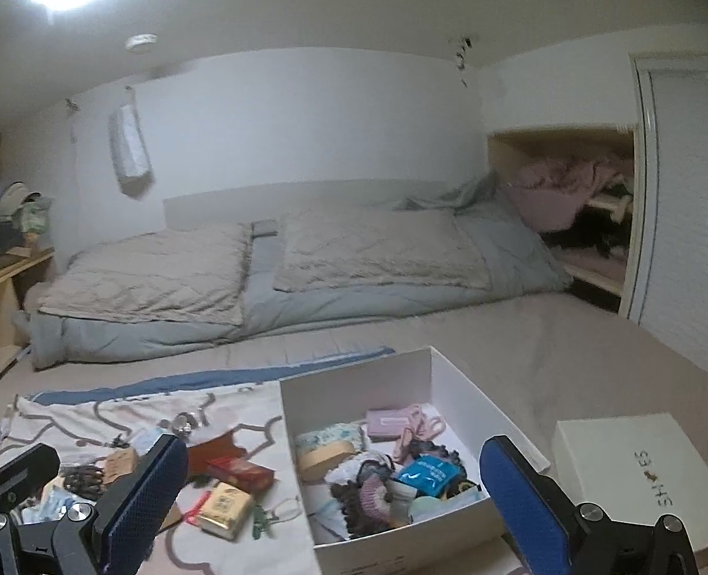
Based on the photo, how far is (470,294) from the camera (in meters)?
1.046

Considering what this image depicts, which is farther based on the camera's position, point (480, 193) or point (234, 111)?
point (480, 193)

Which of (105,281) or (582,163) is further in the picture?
(582,163)

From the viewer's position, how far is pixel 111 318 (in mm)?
822

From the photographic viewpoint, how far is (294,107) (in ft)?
3.951

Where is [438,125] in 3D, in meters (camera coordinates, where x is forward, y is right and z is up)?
(1.368, 0.368, 0.715)

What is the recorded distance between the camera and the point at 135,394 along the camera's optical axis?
598mm

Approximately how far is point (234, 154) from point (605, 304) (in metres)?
1.437

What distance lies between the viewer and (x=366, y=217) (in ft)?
3.896

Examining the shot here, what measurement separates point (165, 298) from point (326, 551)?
0.866 m

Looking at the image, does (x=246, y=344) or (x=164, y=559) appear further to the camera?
(x=246, y=344)

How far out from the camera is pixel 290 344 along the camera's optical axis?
2.939 ft

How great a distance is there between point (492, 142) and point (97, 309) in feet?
5.507

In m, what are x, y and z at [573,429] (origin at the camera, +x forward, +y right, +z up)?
(0.439, 0.358, -0.210)

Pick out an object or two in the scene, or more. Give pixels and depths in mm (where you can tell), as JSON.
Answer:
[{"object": "box lid", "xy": [641, 480]}, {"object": "open white box", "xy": [389, 561], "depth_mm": 261}]

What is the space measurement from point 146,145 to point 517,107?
4.787 feet

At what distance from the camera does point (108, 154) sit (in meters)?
1.039

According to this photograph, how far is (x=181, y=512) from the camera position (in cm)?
36.1
